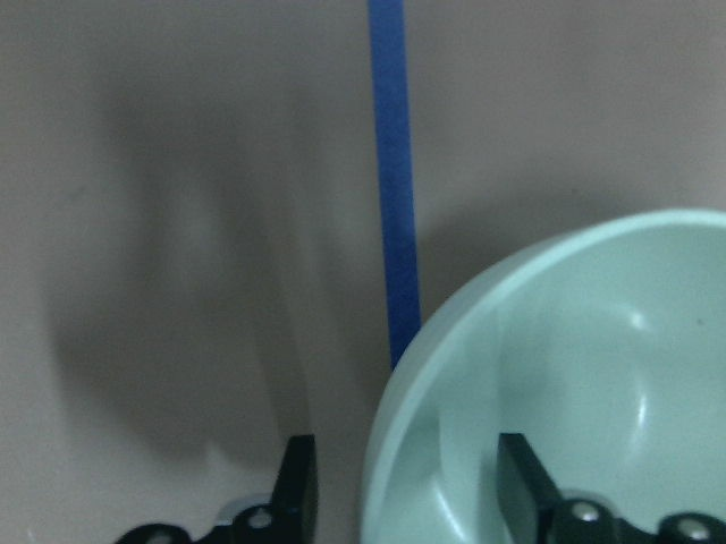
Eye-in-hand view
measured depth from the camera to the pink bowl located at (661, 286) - No pink bowl in view.
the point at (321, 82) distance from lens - 14.2 cm.
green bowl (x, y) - (590, 374)
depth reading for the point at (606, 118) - 15.9 cm.
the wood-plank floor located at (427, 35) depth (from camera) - Not found.
